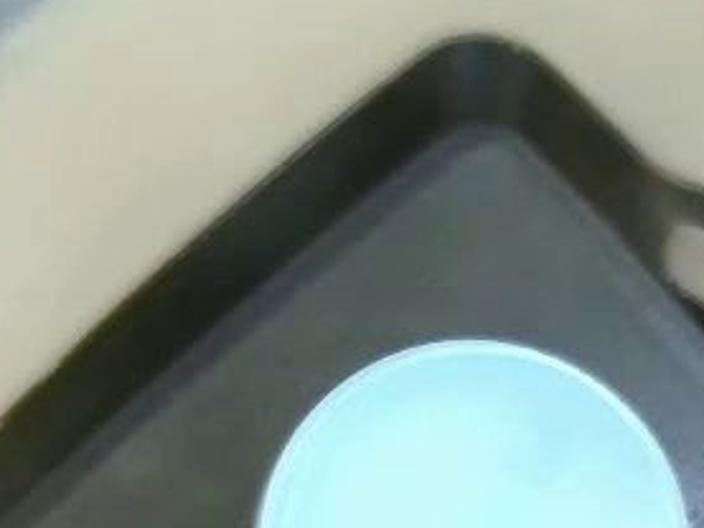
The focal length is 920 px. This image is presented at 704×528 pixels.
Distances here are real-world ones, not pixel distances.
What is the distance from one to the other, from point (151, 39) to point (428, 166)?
14.1 cm

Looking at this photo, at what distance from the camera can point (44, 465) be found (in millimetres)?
329

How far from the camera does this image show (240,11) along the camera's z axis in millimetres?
370

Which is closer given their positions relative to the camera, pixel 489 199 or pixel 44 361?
pixel 489 199

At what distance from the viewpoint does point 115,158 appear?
0.366 m

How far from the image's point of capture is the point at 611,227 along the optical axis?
295mm

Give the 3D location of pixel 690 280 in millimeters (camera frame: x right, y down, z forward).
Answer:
(108, 4, 284)

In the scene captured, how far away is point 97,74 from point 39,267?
8.6 cm

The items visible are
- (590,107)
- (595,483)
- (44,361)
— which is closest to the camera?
(595,483)

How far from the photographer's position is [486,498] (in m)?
0.230

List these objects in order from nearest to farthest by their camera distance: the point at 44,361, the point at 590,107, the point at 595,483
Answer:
the point at 595,483, the point at 590,107, the point at 44,361

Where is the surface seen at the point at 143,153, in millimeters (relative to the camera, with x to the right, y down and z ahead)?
(-83, -45, 363)

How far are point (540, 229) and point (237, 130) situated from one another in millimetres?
124

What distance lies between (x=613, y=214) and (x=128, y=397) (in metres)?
0.182

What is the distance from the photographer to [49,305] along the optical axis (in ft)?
1.166

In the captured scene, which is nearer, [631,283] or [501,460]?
[501,460]

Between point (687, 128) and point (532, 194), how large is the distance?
2.32 inches

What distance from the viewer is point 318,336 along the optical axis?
31.3 cm

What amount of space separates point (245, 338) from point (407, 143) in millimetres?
88

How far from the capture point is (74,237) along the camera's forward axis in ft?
1.185

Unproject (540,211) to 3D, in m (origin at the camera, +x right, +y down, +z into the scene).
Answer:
(0.062, -0.018, 0.303)

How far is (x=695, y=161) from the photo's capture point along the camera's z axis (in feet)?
0.972

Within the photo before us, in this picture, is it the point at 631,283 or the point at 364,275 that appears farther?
the point at 364,275
